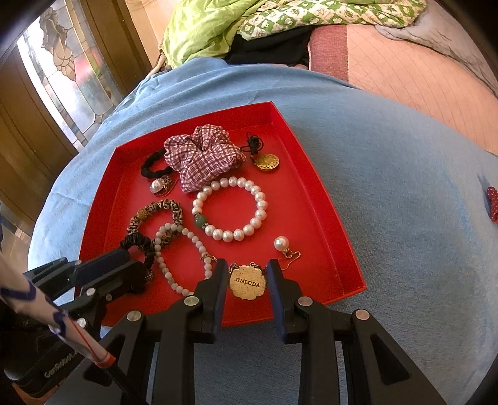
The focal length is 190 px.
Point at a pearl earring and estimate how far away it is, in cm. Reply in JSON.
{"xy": [281, 243], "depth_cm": 14.3}
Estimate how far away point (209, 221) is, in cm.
17.3
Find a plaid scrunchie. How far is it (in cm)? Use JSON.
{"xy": [202, 159], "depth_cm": 17.4}
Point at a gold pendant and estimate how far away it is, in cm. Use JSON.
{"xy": [267, 162], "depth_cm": 19.8}
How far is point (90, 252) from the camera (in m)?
0.150
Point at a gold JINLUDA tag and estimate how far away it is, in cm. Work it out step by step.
Pixel: (247, 283)
Edge pixels: (247, 264), (247, 300)
Span in pixels = 300 - 264 = 36 px
Actual span ~ 2.2 cm
Depth = focal length * actual span / span in pixels = 190 * 2.2 / 36 = 11.6 cm
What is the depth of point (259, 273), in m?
0.113
